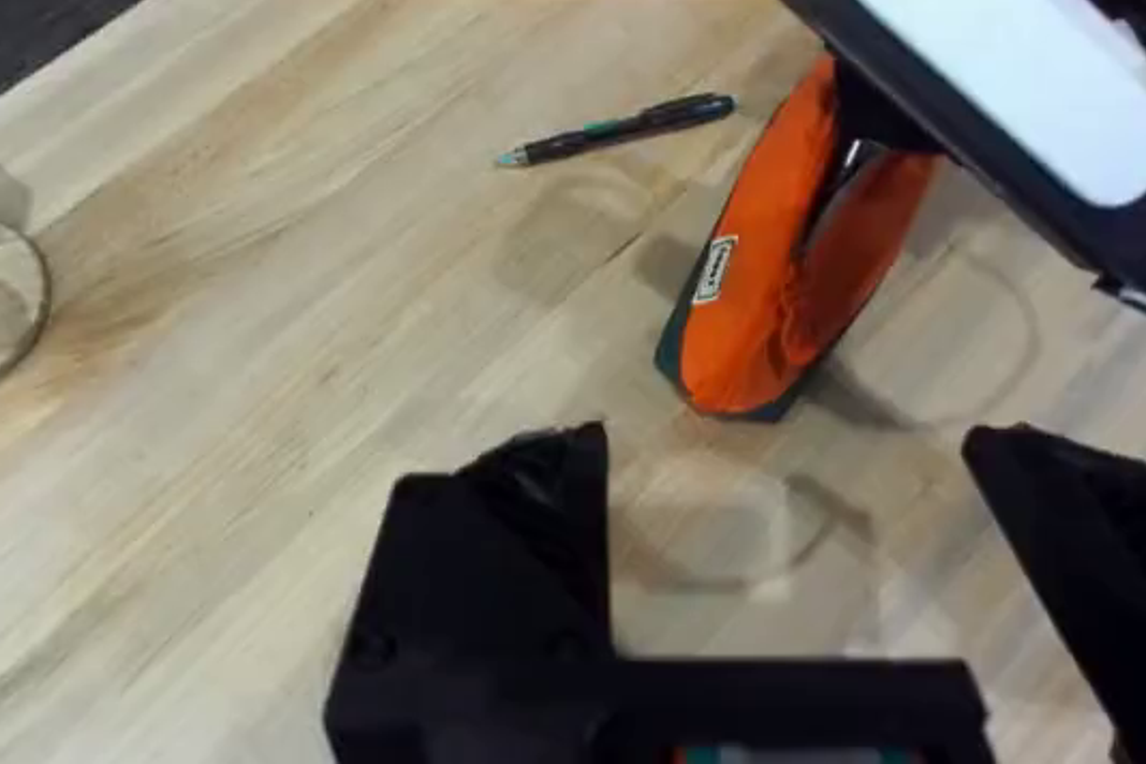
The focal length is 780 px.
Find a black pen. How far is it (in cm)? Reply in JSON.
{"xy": [619, 131], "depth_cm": 46.0}
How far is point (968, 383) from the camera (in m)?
0.43
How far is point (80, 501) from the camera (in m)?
0.40
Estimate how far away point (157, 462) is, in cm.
40.2
